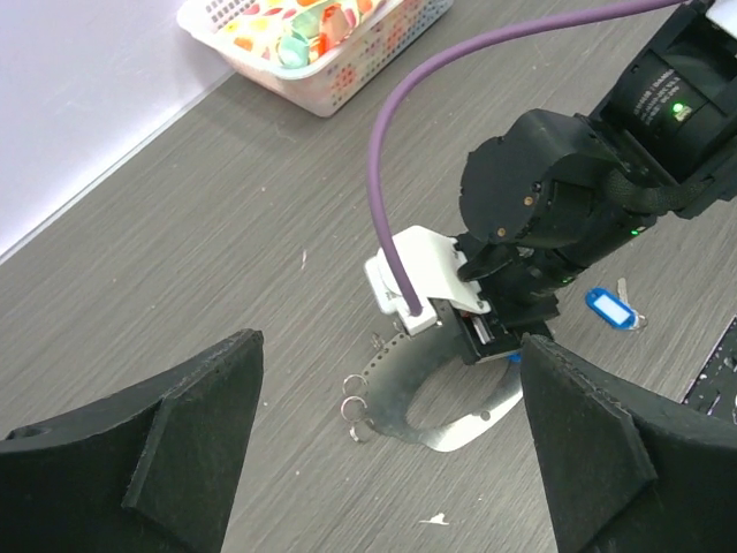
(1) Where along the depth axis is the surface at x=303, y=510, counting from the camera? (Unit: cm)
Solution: 42.1 cm
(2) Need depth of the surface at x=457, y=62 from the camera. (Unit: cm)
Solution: 65.3 cm
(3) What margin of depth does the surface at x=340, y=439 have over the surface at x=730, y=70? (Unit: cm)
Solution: 22.1 cm
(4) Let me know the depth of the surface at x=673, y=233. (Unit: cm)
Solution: 46.7 cm
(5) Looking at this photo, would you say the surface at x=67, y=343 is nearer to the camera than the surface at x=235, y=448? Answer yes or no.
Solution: no
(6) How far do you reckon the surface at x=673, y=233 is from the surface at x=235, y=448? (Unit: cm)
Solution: 48.3 cm
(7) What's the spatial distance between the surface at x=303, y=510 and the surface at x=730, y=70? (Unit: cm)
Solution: 42.1 cm
